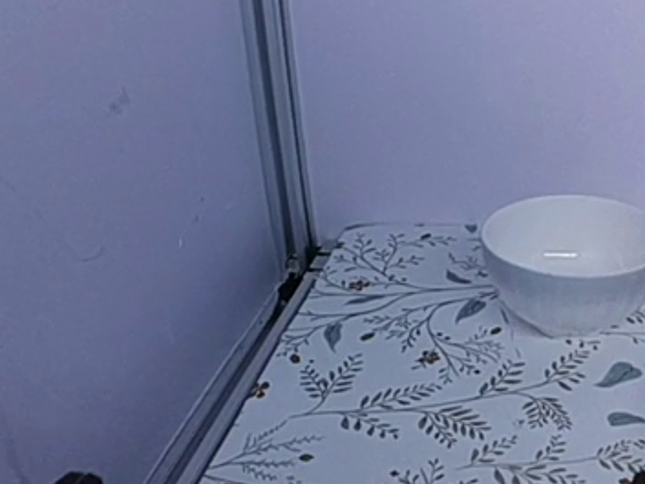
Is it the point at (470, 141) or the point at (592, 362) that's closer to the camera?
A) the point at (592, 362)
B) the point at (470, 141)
A
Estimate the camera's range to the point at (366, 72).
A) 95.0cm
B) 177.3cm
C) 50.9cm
C
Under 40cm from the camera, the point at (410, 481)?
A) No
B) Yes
B
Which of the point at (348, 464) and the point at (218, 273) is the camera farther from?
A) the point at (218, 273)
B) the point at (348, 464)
A
